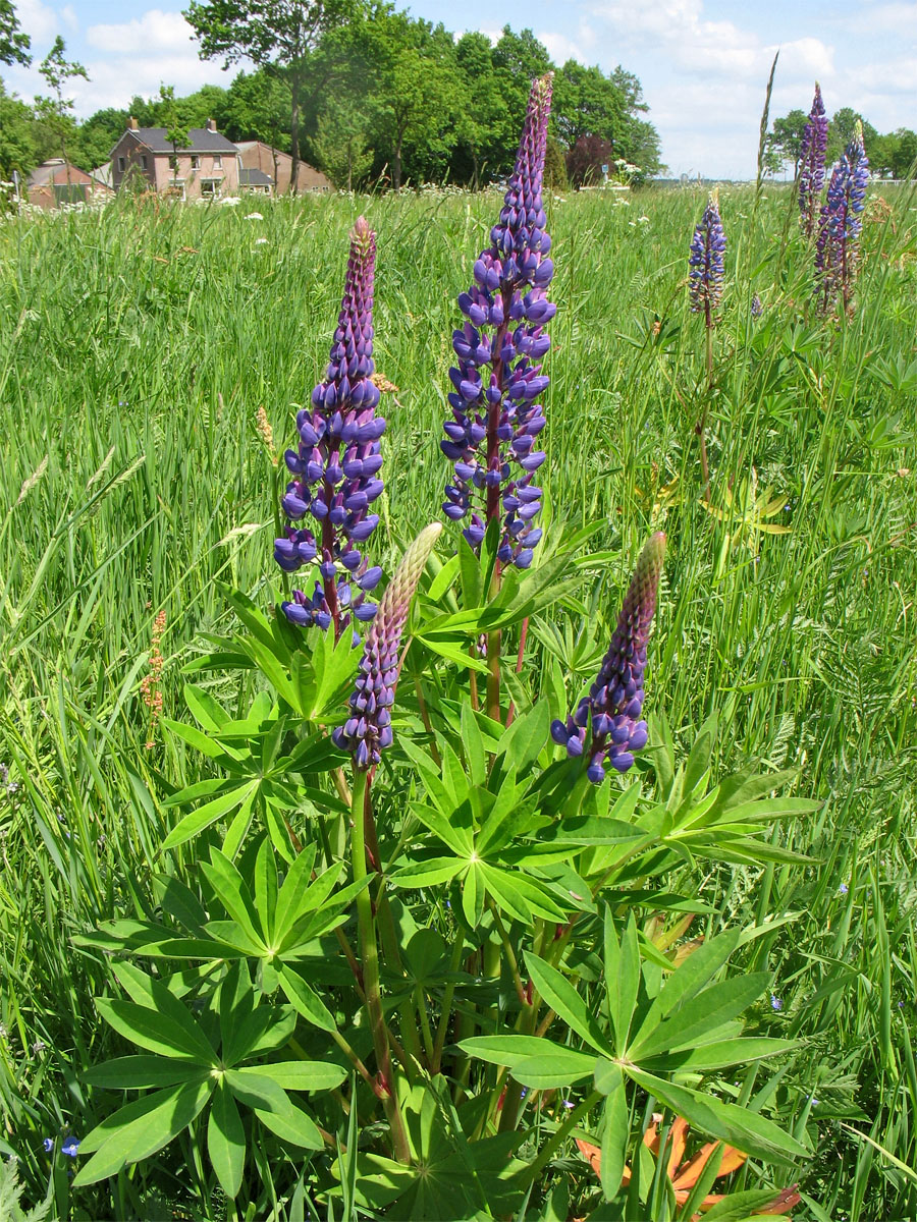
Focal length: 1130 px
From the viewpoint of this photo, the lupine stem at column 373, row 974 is 0.771 meters away.
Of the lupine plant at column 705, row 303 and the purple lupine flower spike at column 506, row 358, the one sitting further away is the lupine plant.
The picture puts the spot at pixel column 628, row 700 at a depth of 0.763 meters.
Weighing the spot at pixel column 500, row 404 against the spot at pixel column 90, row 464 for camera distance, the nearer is the spot at pixel column 500, row 404.
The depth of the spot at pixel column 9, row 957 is 0.910 meters.
